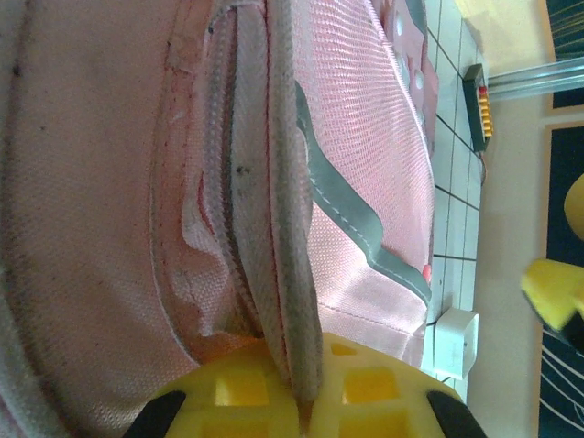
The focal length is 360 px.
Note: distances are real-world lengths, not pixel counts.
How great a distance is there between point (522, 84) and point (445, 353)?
581mm

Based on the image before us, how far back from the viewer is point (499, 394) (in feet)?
2.35

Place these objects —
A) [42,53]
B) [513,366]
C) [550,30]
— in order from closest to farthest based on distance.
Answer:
[42,53], [550,30], [513,366]

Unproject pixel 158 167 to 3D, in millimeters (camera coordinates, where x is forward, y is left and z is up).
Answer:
(95, 35, 14)

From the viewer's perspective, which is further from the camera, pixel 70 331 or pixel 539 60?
pixel 539 60

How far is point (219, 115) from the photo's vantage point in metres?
0.07

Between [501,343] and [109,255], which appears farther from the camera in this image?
[501,343]

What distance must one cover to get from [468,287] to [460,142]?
0.27 metres

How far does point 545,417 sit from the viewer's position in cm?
67.0

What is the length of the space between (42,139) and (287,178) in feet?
0.18

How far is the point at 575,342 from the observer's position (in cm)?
29.8

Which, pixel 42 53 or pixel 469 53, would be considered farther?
pixel 469 53

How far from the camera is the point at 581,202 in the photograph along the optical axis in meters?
0.68

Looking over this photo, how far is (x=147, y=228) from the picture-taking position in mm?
94

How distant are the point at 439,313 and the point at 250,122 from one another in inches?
22.09

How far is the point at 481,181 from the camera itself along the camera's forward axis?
72.7cm

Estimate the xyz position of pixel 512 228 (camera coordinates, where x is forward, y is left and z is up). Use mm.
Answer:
(741, -453, -20)

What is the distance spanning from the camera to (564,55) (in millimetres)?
679

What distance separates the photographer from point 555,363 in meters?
0.67

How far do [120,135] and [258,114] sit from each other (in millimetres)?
41

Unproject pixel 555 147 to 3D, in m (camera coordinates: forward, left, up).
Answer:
(0.716, -0.524, 0.143)

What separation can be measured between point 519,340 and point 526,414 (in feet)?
0.45

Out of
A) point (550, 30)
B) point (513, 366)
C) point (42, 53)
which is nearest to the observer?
point (42, 53)
